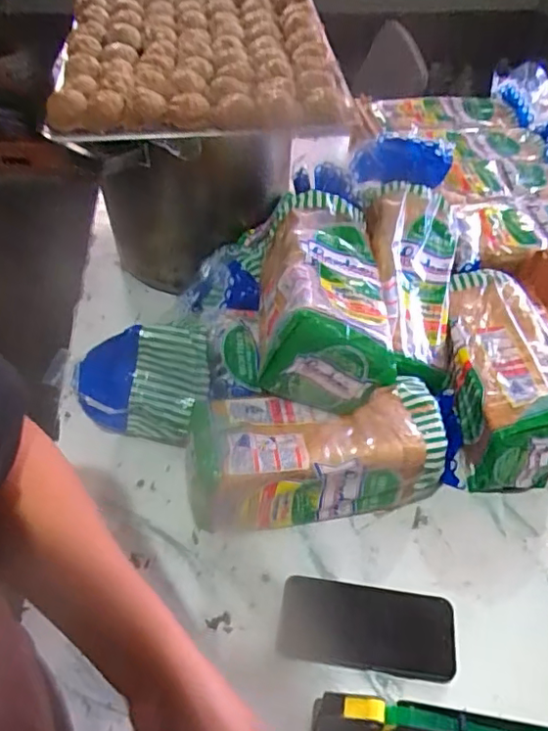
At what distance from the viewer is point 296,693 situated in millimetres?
527

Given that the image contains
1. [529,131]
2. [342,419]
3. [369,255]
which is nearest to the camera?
[342,419]

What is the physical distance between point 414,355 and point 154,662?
0.446 m

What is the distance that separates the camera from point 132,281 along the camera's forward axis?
0.946 meters

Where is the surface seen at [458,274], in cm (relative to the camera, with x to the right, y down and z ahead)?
(24.5, -12.0, 79.2)

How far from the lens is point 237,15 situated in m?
0.798

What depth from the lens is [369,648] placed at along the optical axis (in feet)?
1.804

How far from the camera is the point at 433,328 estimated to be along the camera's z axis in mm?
699

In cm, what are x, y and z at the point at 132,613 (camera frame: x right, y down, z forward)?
(-9.1, 15.9, 36.5)

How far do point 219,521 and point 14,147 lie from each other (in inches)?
96.34

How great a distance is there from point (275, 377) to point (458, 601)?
296 millimetres

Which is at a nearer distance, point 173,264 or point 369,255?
point 369,255

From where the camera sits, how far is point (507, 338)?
2.318 ft

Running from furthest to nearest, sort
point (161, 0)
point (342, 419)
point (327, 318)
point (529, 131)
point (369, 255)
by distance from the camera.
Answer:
1. point (529, 131)
2. point (161, 0)
3. point (369, 255)
4. point (342, 419)
5. point (327, 318)

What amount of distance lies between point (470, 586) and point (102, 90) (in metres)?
0.647

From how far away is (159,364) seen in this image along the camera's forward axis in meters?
0.669

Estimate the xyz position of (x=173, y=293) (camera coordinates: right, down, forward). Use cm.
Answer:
(-15.9, -11.4, 93.5)

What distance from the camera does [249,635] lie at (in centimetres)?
55.8

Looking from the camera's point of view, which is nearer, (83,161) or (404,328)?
(404,328)

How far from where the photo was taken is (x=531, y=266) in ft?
2.714

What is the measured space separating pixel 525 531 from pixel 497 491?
0.053m

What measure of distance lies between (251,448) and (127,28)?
0.558 metres

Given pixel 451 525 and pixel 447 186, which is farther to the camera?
pixel 447 186
